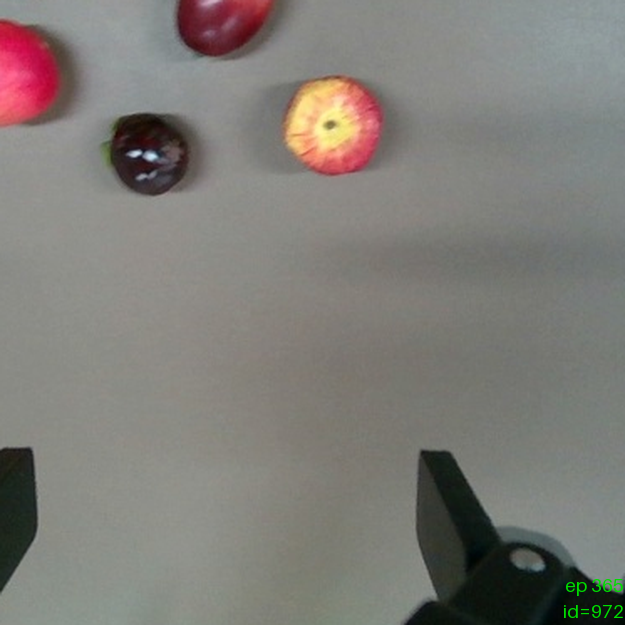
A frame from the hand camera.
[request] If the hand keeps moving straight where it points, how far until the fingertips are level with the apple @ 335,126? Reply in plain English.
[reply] Still 29.1 centimetres.
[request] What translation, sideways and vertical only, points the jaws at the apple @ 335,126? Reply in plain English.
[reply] Roughly 5.7 centimetres to the right and 11.4 centimetres up.
